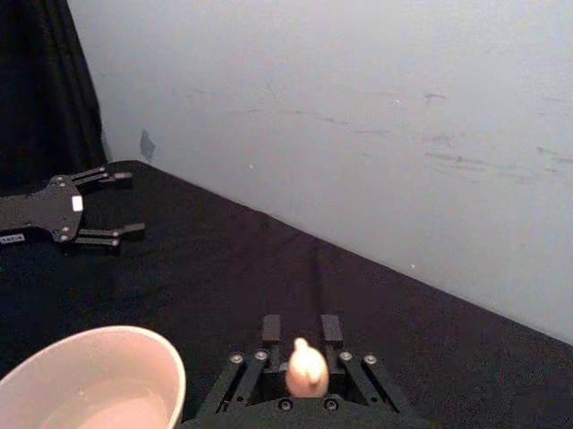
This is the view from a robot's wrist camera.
How far off is point (440, 235) from point (46, 249)? Give it in inches. ~20.9 in
Pick the nearer of point (440, 235) and point (46, 249). point (440, 235)
Identify whichever of point (251, 46) and point (38, 364) lies farther from the camera. point (251, 46)
I want the one farther from the camera, point (62, 319) or point (229, 162). point (229, 162)
Checking: how far is point (200, 172) from my camera right now? Give it in inches. ~27.0 in
how far apart point (229, 162) and point (62, 319)
Give it in inches. ~13.5 in
